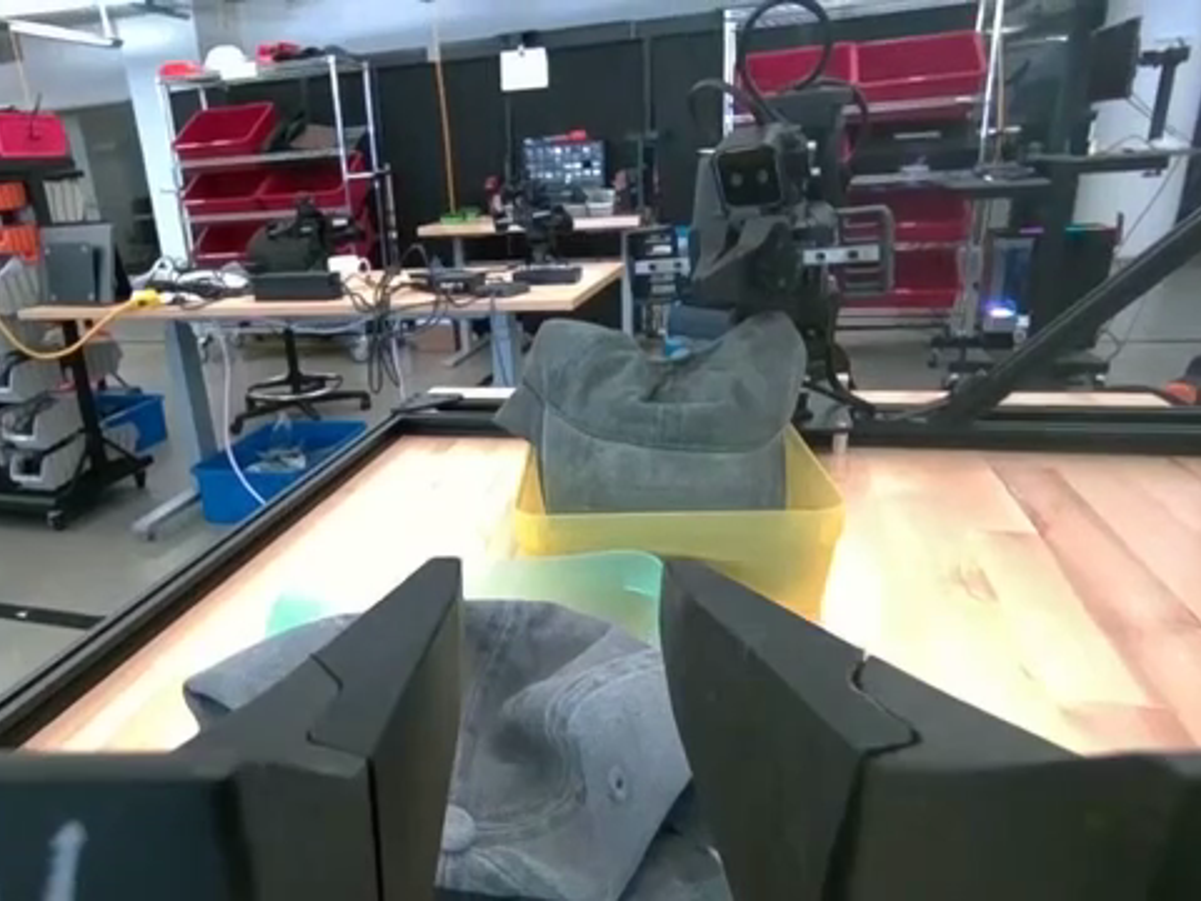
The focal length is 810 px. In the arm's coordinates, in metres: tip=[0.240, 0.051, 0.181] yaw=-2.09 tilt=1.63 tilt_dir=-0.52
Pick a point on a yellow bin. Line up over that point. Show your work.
Yellow bin: at (766, 546)
Going straight down, the gripper lands: below the picture
Error right in the picture ≈ 0.134 m
Error up in the picture ≈ 0.318 m
Picture right, in the arm's axes = (cos(yaw), sin(yaw)) = (cos(-2.09), sin(-2.09)) = (-0.496, -0.868)
Picture up, in the arm's axes = (-sin(yaw), cos(yaw)) = (0.868, -0.496)
Move = error right · picture right + error up · picture up = 0.134 · (-0.496, -0.868) + 0.318 · (0.868, -0.496) = (0.210, -0.274) m
Goal = tip + move = (0.240, 0.051) + (0.210, -0.274) = (0.450, -0.223) m
Distance to move = √(0.210² + (-0.274)²) = 0.345 m
Lined up before the move (within 0.02 m)? 0.345 ≥ 0.02, so no
